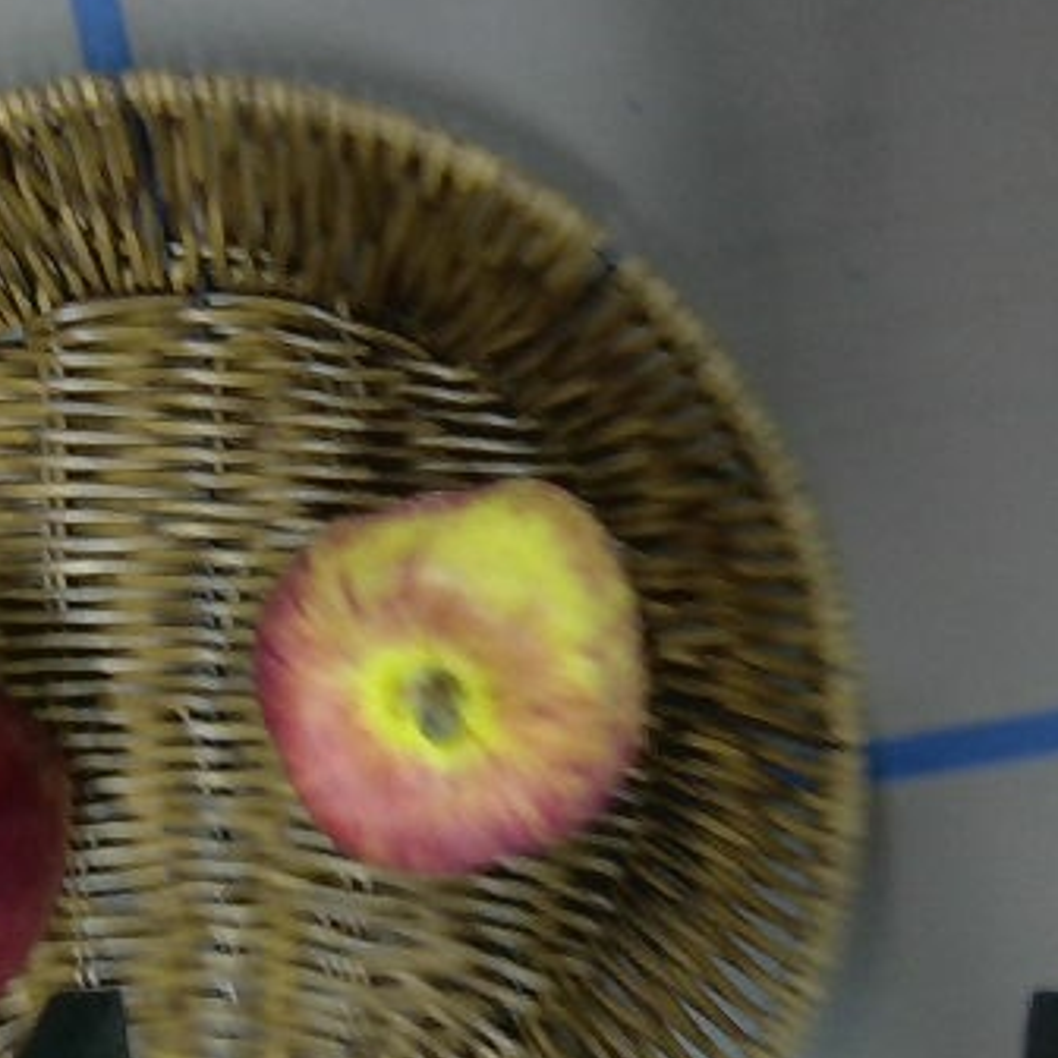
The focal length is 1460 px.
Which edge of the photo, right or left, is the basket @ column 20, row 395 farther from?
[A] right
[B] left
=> A
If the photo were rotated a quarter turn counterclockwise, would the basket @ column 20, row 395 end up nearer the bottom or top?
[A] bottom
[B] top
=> A
